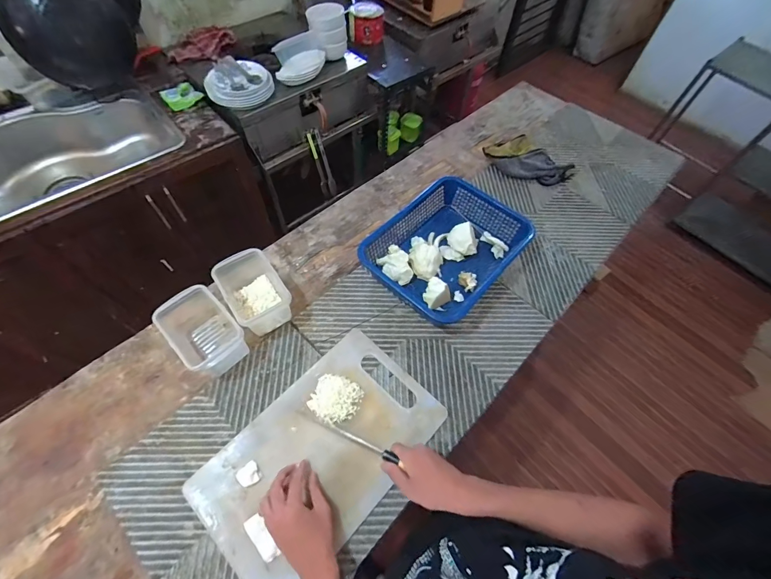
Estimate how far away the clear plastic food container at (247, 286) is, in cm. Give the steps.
Opposite edges: (232, 255), (276, 329)
True size ≈ 17.4 cm
Size in the image = √((276 − 232)² + (329 − 255)²) = 86 px
Focal length ≈ 340 px
Distance from the camera = focal length × true size / size in the image = 340 × 17.4 / 86 = 68.8 cm
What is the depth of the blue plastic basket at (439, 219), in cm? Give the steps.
Opposite edges: (489, 195), (399, 297)
True size ≈ 30.4 cm
Size in the image = √((489 − 399)² + (297 − 195)²) = 136 px
Distance from the camera = focal length × true size / size in the image = 340 × 30.4 / 136 = 76.0 cm
